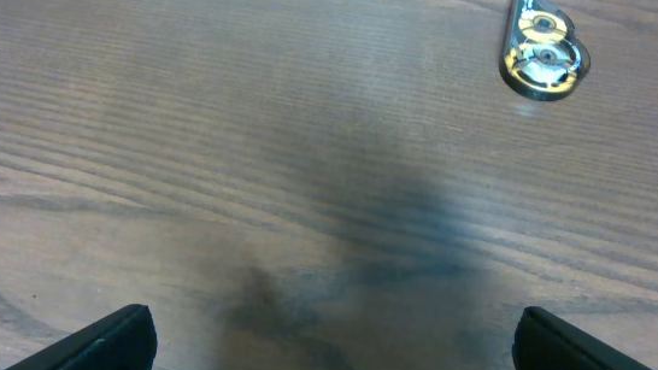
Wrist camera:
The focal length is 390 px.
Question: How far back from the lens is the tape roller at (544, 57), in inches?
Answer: 8.9

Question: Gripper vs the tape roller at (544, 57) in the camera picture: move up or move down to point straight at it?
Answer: up

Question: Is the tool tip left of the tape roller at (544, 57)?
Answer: Yes.

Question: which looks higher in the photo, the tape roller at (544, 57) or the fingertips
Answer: The tape roller at (544, 57).

